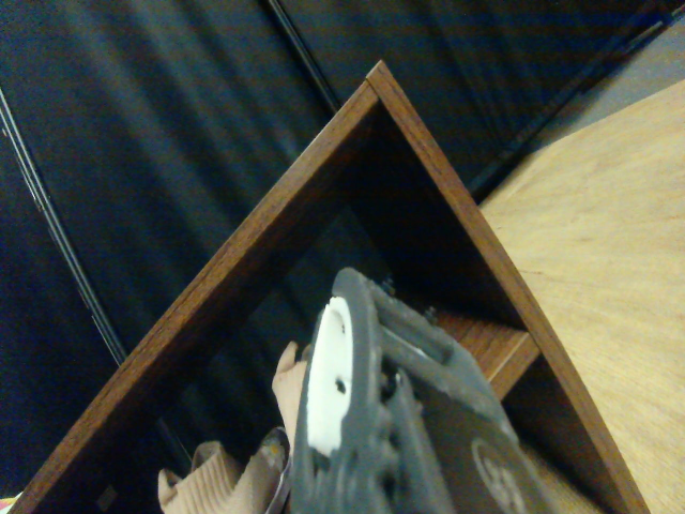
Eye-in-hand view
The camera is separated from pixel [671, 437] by 205 mm.
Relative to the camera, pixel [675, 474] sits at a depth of 187 mm.
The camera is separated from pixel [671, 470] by 190 mm.
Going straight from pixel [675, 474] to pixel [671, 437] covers 26 mm.
